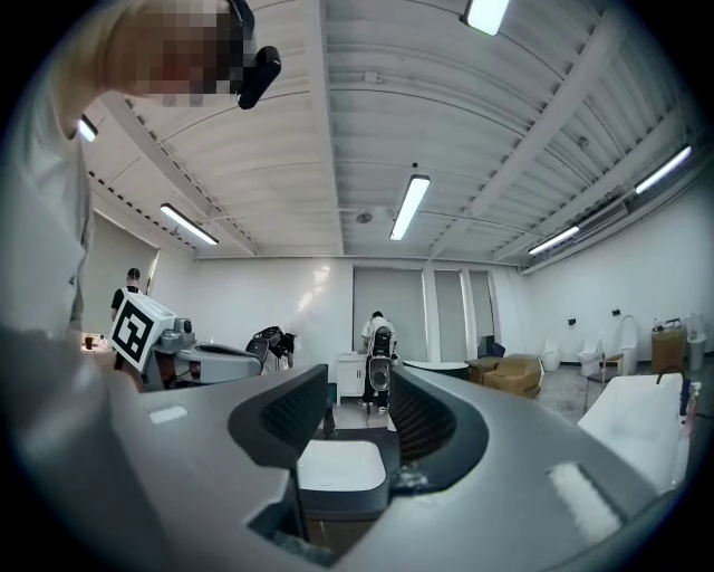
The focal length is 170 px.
the spot at pixel (382, 372) camera range (m) = 2.09
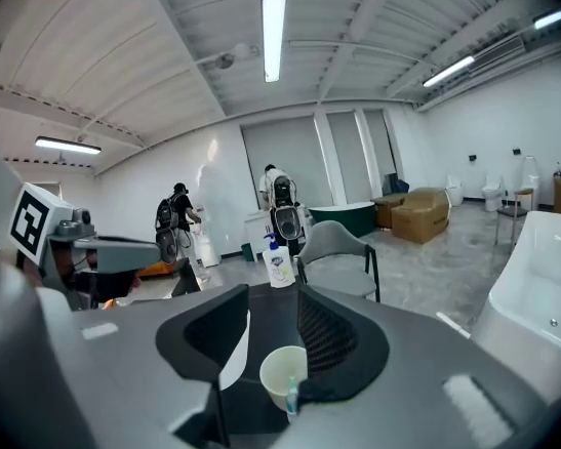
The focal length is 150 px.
the spot at pixel (275, 203) camera range (m) = 2.06
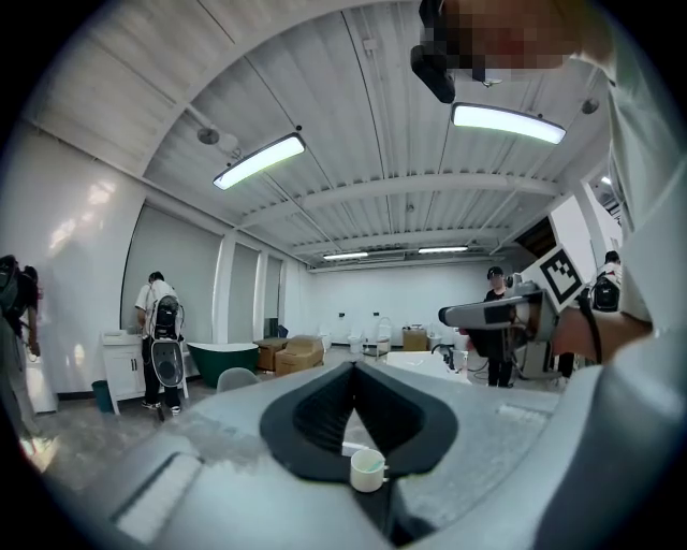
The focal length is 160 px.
the spot at pixel (310, 341) camera range (m) = 2.81
